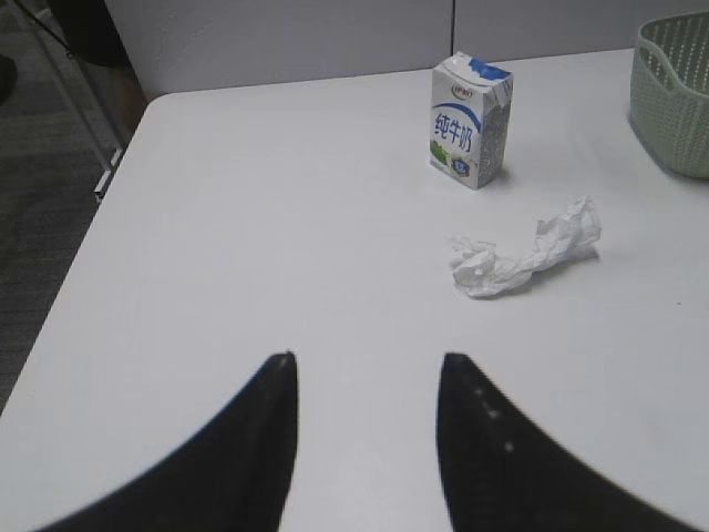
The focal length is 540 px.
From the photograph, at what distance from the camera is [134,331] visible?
42.2cm

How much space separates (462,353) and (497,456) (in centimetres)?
31.8

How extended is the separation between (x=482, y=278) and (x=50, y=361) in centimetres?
33.2

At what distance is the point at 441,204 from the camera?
0.500 meters

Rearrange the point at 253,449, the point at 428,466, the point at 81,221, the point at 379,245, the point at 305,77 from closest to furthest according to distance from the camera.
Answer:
the point at 253,449 < the point at 428,466 < the point at 379,245 < the point at 305,77 < the point at 81,221

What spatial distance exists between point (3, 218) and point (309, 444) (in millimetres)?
1482

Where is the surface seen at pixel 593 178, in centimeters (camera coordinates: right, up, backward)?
(21.7, 6.6, -50.7)

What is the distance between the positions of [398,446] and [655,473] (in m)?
0.150

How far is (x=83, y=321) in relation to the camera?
43.1 cm

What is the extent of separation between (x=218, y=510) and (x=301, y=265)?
1.302ft

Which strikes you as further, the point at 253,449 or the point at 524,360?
the point at 524,360

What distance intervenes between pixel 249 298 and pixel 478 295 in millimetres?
181

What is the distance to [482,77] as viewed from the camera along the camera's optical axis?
0.445m

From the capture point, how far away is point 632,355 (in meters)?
0.374

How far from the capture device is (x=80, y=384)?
0.393m

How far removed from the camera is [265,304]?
1.423 ft

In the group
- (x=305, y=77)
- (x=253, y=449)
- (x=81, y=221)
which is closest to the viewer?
(x=253, y=449)

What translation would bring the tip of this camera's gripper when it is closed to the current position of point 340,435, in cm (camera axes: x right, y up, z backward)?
(-1.4, -8.7, -23.4)

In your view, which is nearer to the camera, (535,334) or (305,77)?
(535,334)

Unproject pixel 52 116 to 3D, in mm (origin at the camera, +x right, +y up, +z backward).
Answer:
(-1018, 445, -1826)

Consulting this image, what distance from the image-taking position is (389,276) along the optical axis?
1.459 ft

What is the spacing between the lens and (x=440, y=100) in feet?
1.572

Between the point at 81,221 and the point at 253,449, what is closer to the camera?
the point at 253,449

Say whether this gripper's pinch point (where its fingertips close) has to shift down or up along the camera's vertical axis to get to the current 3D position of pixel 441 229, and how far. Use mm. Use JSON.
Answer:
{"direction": "up", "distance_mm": 51}

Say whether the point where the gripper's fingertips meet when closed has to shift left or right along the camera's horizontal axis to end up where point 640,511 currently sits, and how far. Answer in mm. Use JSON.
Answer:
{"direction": "right", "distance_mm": 31}

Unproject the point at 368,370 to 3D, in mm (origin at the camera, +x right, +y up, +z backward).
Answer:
(7, -85, -385)

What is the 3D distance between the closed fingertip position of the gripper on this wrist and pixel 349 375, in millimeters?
270
